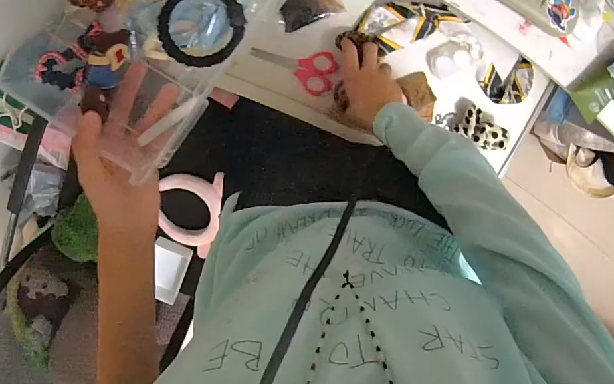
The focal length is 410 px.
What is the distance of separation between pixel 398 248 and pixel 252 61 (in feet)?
1.08

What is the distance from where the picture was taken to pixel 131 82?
0.30 meters

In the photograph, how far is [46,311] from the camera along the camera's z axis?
45.00 inches

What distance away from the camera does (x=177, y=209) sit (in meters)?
0.83

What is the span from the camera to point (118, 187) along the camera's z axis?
0.898 ft

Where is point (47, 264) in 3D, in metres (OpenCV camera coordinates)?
(-0.875, 0.209, 1.165)

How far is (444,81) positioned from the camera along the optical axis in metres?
0.54

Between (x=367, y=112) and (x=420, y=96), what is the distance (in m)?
0.11

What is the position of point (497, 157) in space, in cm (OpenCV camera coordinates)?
(27.8, -6.0, 55.3)

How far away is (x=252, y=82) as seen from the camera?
542 mm

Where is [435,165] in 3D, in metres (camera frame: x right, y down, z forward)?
(0.122, -0.029, 0.377)

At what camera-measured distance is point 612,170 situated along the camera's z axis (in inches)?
33.42

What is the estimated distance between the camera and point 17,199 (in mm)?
656

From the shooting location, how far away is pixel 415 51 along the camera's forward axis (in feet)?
1.73
